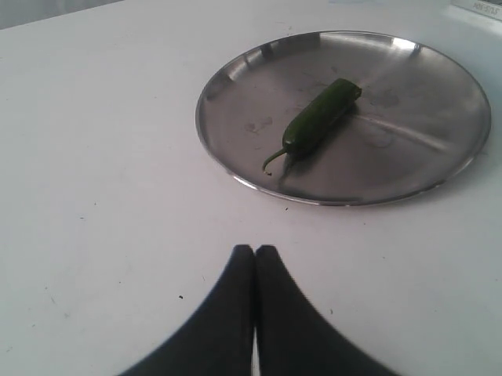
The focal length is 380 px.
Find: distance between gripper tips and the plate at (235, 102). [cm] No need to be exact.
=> 30 centimetres
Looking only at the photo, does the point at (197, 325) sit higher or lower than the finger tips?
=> Lower
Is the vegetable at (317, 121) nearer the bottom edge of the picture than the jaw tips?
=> No
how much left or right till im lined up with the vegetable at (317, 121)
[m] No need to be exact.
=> Right 0.06 metres
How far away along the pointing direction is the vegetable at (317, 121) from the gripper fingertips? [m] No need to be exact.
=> 0.23 metres
